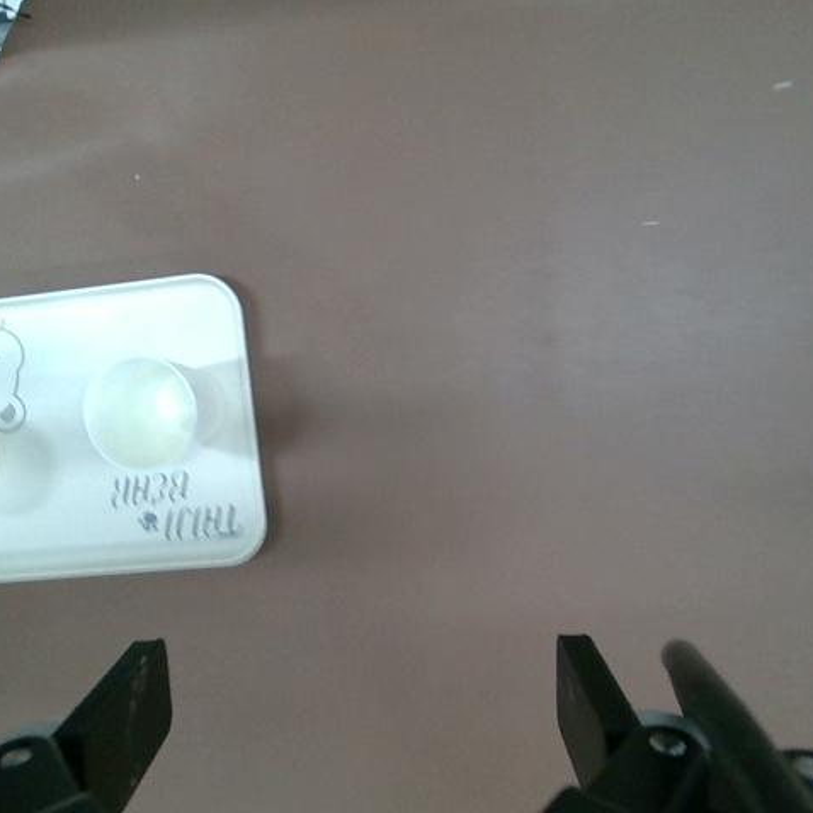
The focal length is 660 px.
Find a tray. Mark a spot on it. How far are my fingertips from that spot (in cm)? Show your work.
Where the fingertips would meet: pixel (362, 647), depth ≈ 16.4 cm
Tray: pixel (62, 322), depth ≈ 51.4 cm
Ahead = object depth − fingertip depth = 51.4 − 16.4 = 35.0 cm
Right of the fingertips ≈ -25.9 cm
Down from the fingertips ≈ -12.7 cm
Straight-line distance = √(ahead² + right² + down²) = √(35.0² + (-25.9)² + (-12.7)²) = 45.4 cm
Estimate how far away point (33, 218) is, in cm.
51.3
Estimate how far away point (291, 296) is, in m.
0.496
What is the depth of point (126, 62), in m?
0.498
